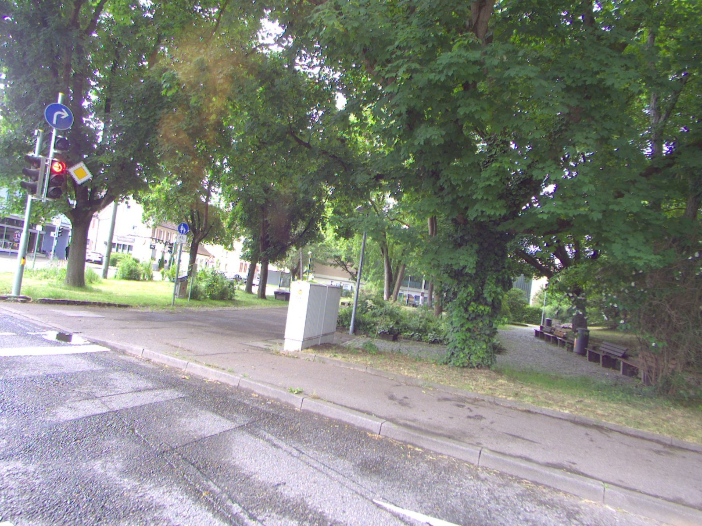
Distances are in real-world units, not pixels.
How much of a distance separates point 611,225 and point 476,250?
218cm

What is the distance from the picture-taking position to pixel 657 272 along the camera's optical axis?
7028 millimetres

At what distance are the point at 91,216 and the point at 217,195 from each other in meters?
15.0

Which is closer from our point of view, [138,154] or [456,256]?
[456,256]

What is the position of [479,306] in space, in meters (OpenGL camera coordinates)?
(2.49, -0.82, -8.55)

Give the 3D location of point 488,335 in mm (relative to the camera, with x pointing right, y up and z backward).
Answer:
(2675, -1359, -8562)

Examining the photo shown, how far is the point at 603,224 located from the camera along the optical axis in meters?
6.46

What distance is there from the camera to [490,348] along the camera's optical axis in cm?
850

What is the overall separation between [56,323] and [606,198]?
9616 mm

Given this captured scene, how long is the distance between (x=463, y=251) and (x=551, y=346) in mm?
15532

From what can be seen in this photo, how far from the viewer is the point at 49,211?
610 inches

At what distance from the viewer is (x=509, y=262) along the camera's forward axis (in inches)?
332

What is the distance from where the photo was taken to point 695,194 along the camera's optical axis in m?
7.25

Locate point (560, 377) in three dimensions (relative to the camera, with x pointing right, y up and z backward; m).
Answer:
(4.64, -2.47, -9.84)

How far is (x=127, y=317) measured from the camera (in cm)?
1062

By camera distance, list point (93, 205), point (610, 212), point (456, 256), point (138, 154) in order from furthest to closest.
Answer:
point (93, 205) > point (138, 154) > point (456, 256) > point (610, 212)

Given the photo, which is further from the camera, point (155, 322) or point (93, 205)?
point (93, 205)

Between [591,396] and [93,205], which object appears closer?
[591,396]

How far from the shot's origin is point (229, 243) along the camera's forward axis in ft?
120

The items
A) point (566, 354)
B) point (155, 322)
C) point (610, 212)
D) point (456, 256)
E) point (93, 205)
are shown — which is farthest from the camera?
point (566, 354)

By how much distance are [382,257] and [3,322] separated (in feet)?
120

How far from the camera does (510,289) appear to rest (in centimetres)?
891

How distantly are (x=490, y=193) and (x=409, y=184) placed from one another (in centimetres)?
180
